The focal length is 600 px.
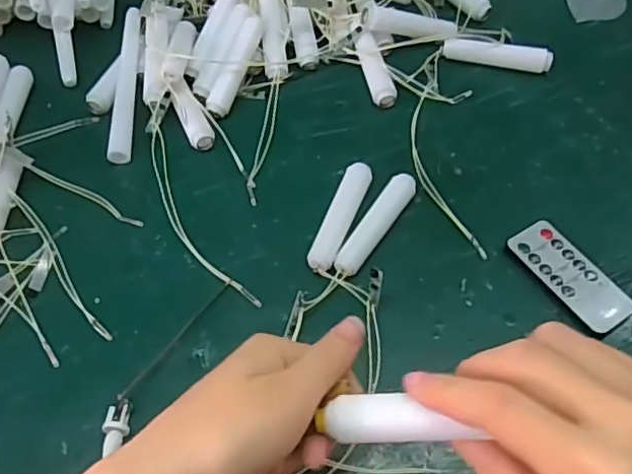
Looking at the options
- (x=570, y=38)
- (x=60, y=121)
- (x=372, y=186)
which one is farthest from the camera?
(x=570, y=38)

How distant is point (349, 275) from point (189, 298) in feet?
0.354

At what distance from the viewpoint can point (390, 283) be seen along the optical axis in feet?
1.314

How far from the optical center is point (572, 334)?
0.224 meters

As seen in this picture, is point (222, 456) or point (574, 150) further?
point (574, 150)

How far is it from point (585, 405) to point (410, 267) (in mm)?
219

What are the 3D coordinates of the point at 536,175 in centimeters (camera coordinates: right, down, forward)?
(16.6, -4.7, 46.0)

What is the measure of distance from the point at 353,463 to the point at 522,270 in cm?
17.4

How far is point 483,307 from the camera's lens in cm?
39.9

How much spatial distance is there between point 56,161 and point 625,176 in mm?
435

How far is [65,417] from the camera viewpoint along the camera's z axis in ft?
1.157

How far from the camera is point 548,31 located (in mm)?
557

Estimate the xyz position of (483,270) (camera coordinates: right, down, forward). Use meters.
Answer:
(0.114, 0.023, 0.413)

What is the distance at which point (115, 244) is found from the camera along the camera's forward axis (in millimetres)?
423

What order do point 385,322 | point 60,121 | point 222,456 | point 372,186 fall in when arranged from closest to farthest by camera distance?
point 222,456, point 385,322, point 372,186, point 60,121

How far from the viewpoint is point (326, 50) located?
0.522 meters

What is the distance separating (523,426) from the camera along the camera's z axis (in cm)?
19.6

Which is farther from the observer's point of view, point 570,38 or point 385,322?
point 570,38

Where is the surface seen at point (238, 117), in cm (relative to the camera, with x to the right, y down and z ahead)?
(-6.3, -9.7, 48.6)

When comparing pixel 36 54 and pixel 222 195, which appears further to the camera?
pixel 36 54

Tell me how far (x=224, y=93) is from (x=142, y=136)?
0.243ft

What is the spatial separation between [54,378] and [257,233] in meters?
0.161

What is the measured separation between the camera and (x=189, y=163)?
46.2 centimetres
